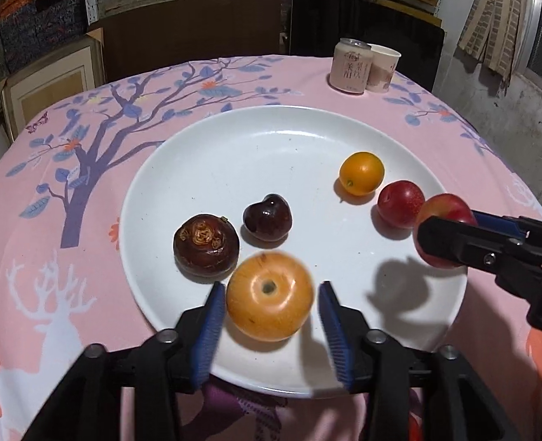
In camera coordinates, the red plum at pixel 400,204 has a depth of 16.7 cm.
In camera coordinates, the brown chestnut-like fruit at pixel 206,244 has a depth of 14.5 cm.
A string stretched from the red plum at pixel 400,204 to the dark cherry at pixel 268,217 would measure 9.6 cm.
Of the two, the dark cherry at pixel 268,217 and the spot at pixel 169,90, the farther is the spot at pixel 169,90.
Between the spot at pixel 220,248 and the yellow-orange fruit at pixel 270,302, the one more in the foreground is the yellow-orange fruit at pixel 270,302.
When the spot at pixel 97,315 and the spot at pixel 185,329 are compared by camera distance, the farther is the spot at pixel 97,315.
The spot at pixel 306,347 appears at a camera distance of 13.2 cm.
